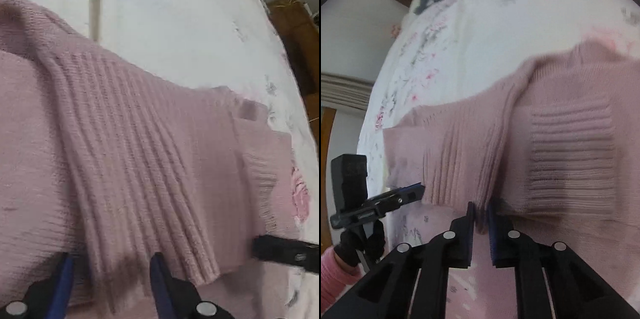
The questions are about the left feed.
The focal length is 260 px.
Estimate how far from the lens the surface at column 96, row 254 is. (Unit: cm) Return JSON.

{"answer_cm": 11.1}

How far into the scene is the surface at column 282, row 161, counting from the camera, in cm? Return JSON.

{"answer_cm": 31.1}

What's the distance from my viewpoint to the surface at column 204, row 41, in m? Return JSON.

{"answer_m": 0.282}

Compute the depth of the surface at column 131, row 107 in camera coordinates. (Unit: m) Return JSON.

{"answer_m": 0.146}

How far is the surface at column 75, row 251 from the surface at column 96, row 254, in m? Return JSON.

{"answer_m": 0.010}

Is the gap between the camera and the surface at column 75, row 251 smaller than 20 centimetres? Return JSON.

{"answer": true}

